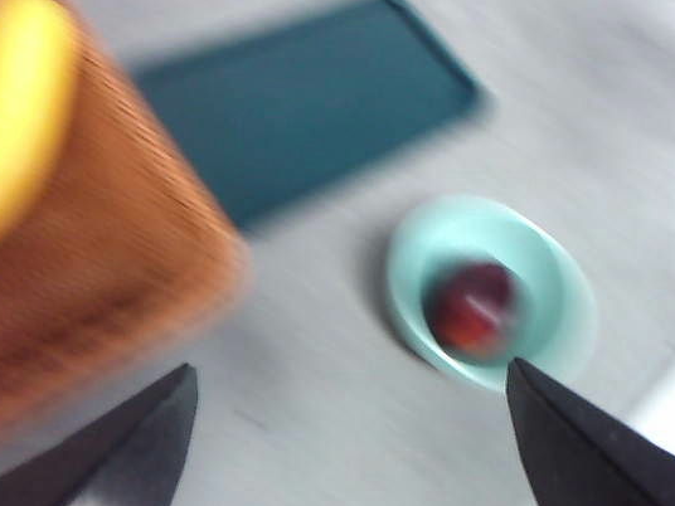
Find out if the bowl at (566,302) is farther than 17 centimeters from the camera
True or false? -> True.
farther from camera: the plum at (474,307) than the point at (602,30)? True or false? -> False.
